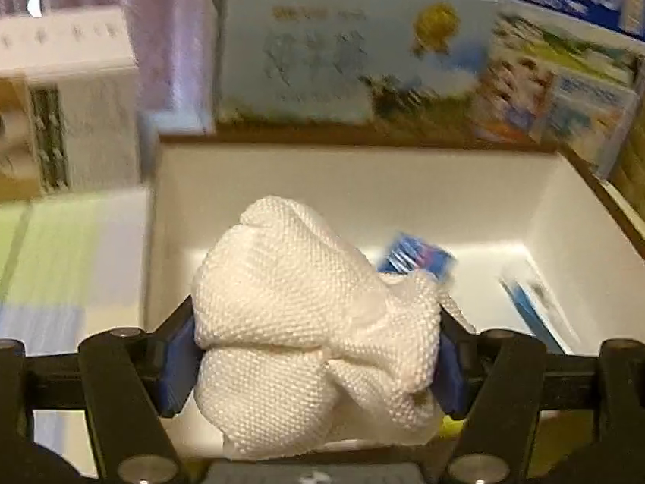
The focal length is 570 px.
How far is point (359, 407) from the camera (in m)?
0.127
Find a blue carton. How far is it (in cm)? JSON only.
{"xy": [327, 33], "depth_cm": 48.3}
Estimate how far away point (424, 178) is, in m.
0.454
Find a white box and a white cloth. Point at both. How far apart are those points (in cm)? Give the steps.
White box: at (32, 98), depth ≈ 41.8 cm
White cloth: at (322, 347), depth ≈ 12.6 cm
Gap across the image ≈ 25.2 cm
Depth gap = 41.8 − 12.6 = 29.2 cm
Total distance = √(gap across the image² + depth gap²) = √(25.2² + 29.2²) = 38.6 cm
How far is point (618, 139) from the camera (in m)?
0.600
